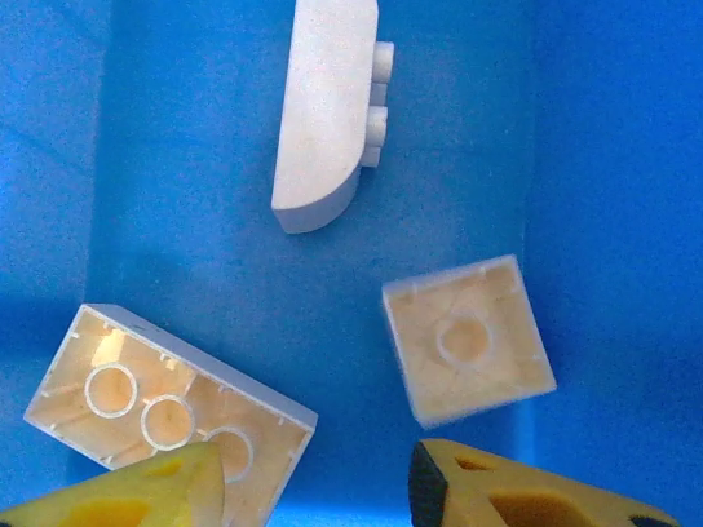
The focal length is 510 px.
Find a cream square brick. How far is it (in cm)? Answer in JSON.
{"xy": [468, 341], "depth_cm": 11.9}
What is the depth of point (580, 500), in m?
0.067
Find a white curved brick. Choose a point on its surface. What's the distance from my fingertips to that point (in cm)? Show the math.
Where the fingertips would meet: at (317, 469), depth ~ 9.3 cm
White curved brick: at (326, 96), depth ~ 11.6 cm
Forward = object depth - fingertip depth = 11.6 - 9.3 = 2.3 cm
Right of the fingertips ~ 0.2 cm
Down from the fingertips ~ -7.7 cm
Straight-line distance = sqrt(forward**2 + right**2 + down**2) = sqrt(2.3**2 + 0.2**2 + (-7.7)**2) = 8.0 cm
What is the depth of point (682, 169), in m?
0.080
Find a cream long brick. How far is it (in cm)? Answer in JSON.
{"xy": [171, 419], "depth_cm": 11.9}
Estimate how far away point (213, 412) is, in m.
0.118
